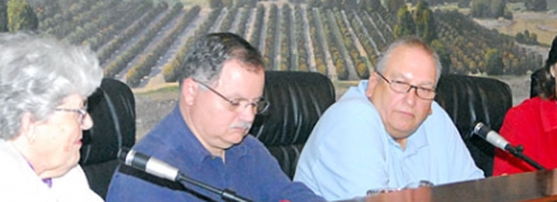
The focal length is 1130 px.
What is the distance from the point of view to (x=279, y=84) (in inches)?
135

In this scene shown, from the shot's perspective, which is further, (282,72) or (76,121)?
(282,72)

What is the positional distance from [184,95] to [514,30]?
2.90 meters

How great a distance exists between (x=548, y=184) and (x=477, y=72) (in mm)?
2793

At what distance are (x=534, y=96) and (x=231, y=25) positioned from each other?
111cm

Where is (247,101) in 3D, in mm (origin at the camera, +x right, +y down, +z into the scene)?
(-71, 2, 2554)

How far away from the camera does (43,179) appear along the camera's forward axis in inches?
82.3

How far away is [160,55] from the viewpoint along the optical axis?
3.87m

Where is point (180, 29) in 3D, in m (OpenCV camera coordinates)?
(-0.34, -0.25, 3.91)

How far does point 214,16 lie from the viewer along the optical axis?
4022mm

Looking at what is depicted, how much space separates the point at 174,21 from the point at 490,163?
1.23 meters

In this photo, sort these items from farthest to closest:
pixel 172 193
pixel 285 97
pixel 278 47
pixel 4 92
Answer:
pixel 278 47 → pixel 285 97 → pixel 172 193 → pixel 4 92

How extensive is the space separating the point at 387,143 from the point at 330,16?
1523 millimetres

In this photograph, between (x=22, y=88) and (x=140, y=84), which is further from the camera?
(x=140, y=84)

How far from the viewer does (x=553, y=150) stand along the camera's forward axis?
3438 millimetres

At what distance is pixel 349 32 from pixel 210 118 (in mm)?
2030

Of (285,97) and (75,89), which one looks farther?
(285,97)

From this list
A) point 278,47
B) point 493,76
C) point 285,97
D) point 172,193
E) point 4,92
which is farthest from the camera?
point 493,76

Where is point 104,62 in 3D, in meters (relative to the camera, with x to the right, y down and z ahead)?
(-0.58, -0.13, 3.74)

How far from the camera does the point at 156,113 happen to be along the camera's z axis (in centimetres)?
386

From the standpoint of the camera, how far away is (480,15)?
5010 mm

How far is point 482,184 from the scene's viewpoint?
2.27m

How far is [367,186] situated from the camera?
2.85 m
